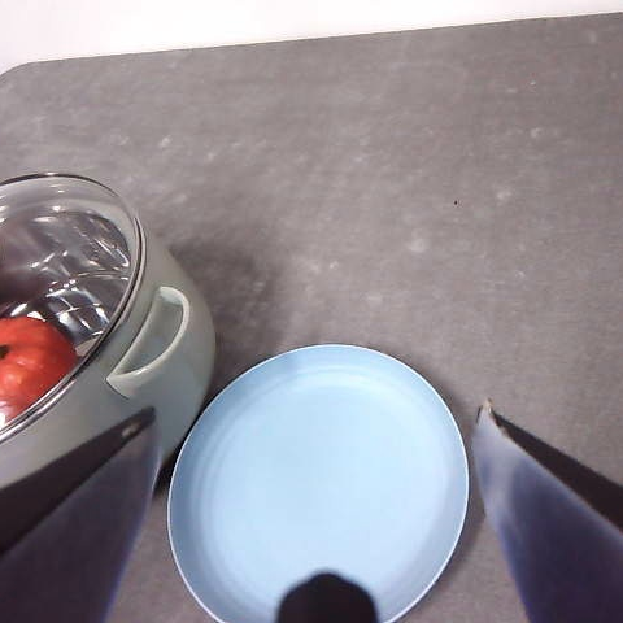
The forward offset of the plate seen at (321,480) from the gripper's fingertips along the tool axis is 8.4 inches.
Getting the TCP in line with the plate takes 0.1 inches right and 7.1 inches down.
The gap between the jaw tips and the pumpkin is about 13.0 inches.
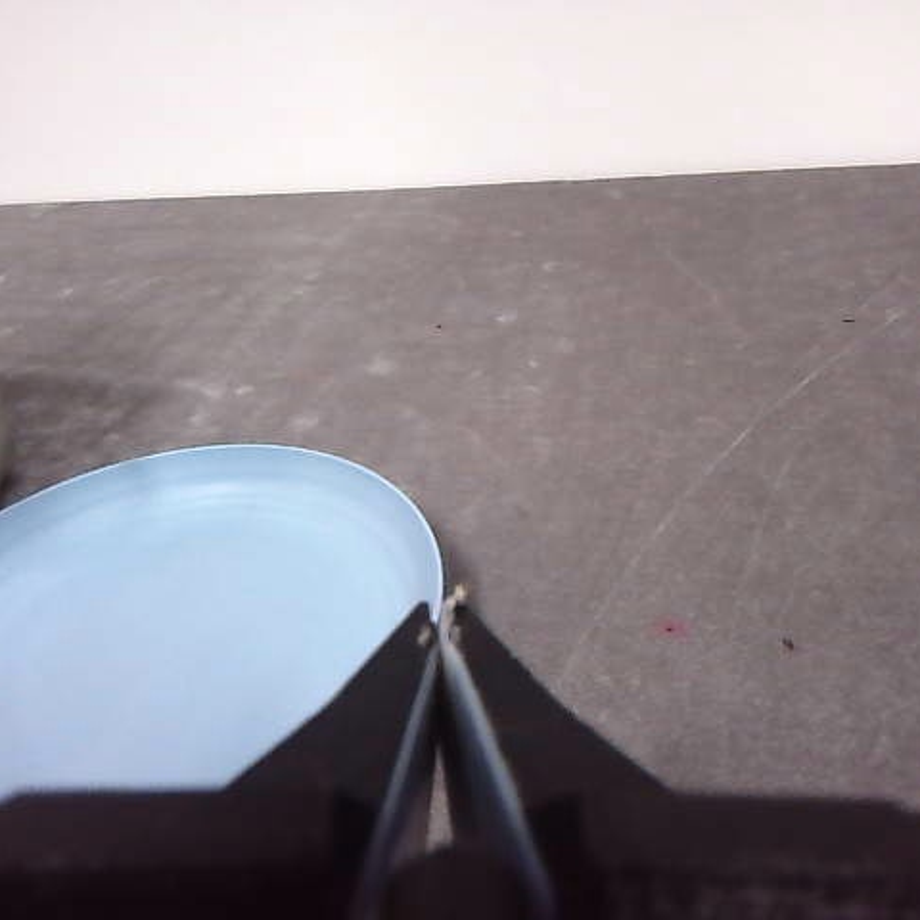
The forward offset of the blue plate seen at (121,635) from the gripper's fingertips along the tool axis is 6.0 inches.
Getting the TCP in line with the blue plate seen at (121,635) takes 4.5 inches left and 4.0 inches down.
